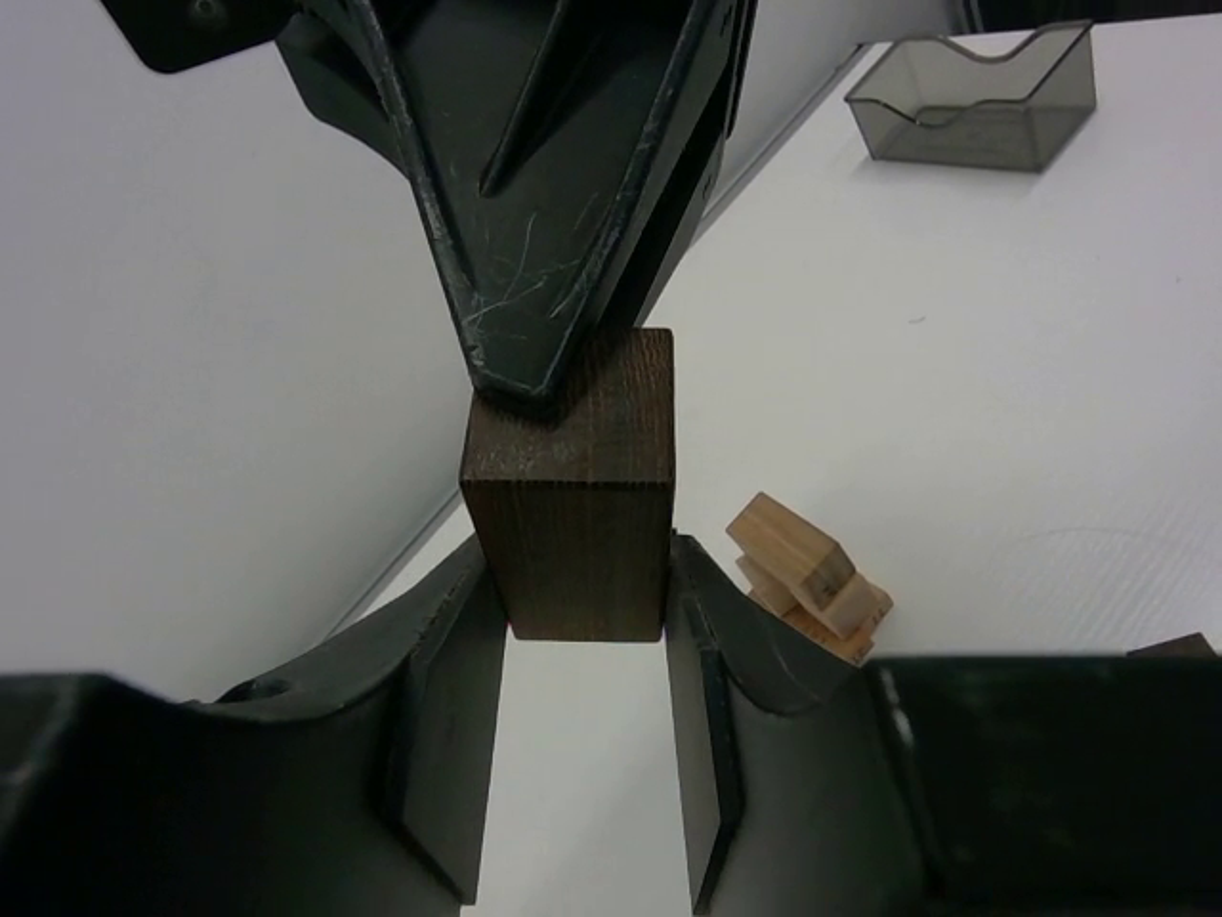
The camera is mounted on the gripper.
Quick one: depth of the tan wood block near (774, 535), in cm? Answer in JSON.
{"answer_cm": 38.6}
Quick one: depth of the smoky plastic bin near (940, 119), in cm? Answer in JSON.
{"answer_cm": 56.6}
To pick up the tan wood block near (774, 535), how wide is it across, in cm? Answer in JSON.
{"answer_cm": 3.2}
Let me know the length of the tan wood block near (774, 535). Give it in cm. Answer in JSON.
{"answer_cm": 6.4}
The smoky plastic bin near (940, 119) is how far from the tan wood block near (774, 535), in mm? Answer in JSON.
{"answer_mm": 386}
